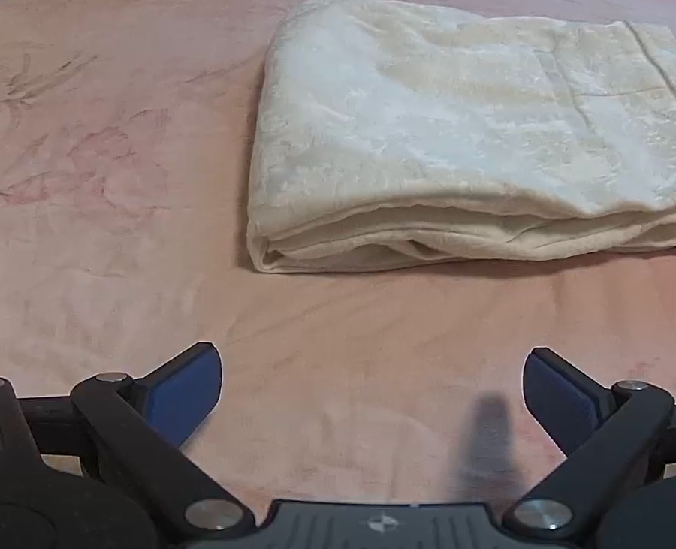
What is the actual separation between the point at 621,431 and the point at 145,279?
17.1cm

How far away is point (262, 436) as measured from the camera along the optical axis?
16.1cm

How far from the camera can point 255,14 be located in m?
0.426

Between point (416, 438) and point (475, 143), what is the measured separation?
0.418 feet

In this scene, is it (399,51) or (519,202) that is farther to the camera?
(399,51)

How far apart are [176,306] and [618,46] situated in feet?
1.009

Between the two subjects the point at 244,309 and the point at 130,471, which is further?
the point at 244,309

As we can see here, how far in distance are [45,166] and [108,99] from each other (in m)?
0.073

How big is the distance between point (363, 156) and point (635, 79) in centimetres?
19.8

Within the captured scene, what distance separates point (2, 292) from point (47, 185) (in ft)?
0.234

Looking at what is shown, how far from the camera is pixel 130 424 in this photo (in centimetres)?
8.6

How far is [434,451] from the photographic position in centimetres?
15.9

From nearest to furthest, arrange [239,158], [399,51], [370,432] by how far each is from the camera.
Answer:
[370,432] → [239,158] → [399,51]

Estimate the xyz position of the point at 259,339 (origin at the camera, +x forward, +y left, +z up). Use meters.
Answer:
(0.187, 0.026, -0.022)

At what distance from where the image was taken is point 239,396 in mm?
170

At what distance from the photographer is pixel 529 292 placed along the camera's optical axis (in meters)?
0.207

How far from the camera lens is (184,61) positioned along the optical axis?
346mm

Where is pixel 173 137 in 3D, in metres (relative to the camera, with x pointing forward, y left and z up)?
(0.276, 0.086, 0.069)

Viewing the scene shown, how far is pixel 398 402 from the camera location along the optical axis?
17.2cm

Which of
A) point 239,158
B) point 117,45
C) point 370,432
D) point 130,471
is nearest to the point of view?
point 130,471

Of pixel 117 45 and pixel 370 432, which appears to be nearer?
pixel 370 432

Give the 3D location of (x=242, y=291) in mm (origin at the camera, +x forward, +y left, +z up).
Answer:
(202, 34, -6)

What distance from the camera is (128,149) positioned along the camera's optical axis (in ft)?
0.869
